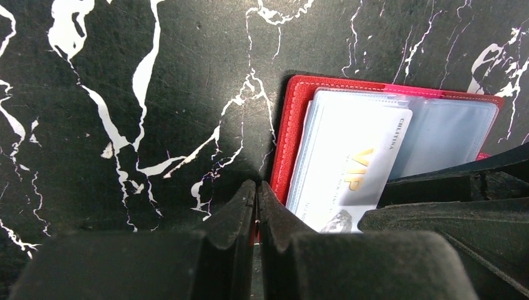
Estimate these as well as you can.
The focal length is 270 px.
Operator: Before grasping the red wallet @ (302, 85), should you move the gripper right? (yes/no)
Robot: Yes.
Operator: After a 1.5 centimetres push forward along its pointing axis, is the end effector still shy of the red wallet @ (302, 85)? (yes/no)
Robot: Yes.
